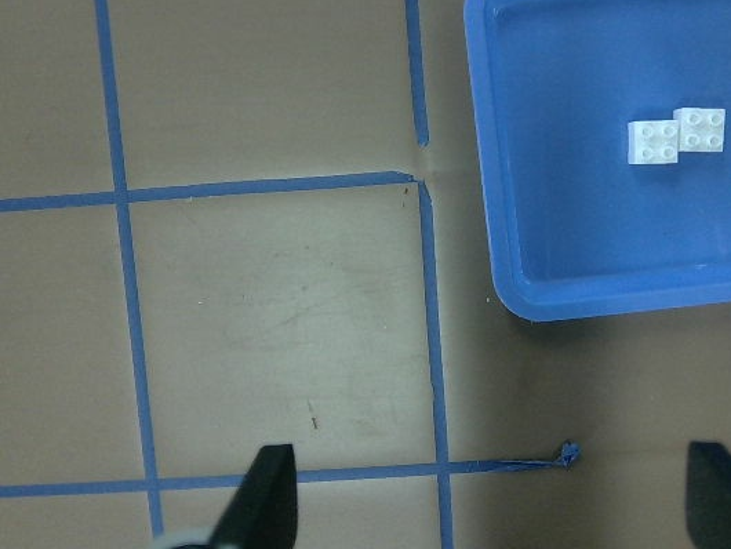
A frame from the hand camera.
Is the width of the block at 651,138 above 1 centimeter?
Yes
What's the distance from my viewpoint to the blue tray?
49.0 centimeters
